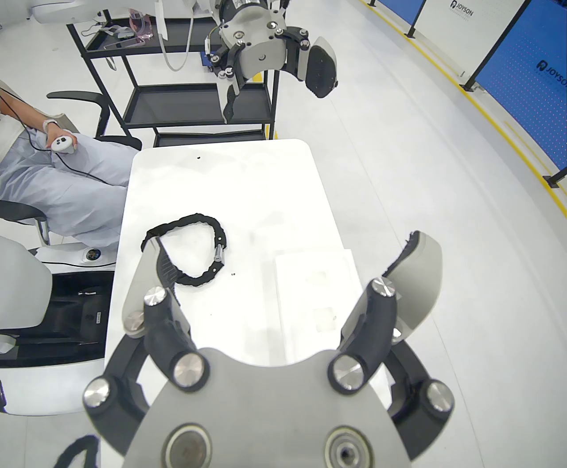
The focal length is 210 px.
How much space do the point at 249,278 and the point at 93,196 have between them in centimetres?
58.8

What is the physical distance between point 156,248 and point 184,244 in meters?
0.488

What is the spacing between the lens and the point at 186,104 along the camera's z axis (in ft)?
3.724

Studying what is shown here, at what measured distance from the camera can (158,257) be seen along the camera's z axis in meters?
0.105

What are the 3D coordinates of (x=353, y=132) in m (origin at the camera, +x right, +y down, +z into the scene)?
(0.622, -0.753, 1.689)

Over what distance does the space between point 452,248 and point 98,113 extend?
2802 mm

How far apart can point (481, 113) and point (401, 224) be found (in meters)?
1.935

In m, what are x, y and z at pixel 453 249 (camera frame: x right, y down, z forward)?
(1.129, 0.150, 1.289)

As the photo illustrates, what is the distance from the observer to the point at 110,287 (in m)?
0.784

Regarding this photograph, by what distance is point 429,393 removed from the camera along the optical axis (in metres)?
0.064

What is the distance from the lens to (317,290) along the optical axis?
0.504 meters

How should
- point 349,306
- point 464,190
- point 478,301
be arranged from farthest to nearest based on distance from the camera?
point 464,190 > point 478,301 > point 349,306

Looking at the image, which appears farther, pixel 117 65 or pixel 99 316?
pixel 117 65

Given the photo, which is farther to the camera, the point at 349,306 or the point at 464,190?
the point at 464,190

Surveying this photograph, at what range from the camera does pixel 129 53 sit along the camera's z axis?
0.779 meters

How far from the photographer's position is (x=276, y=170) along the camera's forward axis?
2.273ft

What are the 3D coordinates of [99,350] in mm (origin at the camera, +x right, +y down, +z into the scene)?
(-628, 443, 713)

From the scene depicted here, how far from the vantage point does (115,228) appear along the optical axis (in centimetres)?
72.9

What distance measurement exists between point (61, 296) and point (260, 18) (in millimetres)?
1051

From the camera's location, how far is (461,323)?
1087 millimetres

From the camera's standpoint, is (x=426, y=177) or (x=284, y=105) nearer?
(x=426, y=177)

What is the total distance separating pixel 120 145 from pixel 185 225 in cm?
52.0

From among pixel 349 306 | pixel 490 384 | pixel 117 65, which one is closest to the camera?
pixel 349 306
